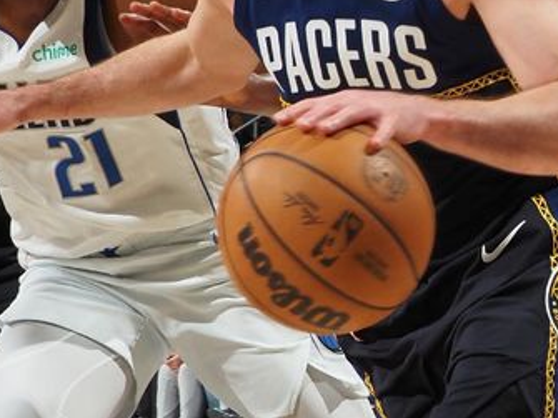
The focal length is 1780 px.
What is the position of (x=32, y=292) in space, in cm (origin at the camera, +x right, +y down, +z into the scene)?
(-53, 18, 386)

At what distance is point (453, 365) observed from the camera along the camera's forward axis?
2671 millimetres

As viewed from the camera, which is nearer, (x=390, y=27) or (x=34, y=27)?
(x=390, y=27)

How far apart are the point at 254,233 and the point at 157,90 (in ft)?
2.90

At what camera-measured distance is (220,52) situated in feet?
10.2

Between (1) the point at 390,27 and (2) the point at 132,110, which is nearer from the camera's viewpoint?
(1) the point at 390,27

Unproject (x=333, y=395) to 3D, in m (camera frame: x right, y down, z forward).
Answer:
(0.12, 0.40, 3.79)

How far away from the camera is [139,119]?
12.6 ft

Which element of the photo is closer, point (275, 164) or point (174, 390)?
point (275, 164)

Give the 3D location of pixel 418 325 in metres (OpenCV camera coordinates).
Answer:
(0.22, 0.18, 2.80)

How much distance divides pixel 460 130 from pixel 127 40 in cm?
180

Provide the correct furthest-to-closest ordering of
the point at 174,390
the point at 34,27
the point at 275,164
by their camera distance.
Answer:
the point at 174,390
the point at 34,27
the point at 275,164

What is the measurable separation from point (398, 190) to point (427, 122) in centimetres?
11

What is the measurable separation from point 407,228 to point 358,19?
496 millimetres

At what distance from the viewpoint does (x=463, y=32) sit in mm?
2640

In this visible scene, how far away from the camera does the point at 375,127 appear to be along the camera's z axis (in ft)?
7.15

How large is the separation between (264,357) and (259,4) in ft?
3.79

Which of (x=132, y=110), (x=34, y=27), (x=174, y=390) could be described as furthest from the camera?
(x=174, y=390)

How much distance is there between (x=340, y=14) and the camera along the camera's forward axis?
271 centimetres

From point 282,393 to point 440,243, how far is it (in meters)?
1.05

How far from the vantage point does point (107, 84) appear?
3.21 meters

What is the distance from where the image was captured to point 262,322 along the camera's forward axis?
385 centimetres

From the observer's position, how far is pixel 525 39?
2439 millimetres
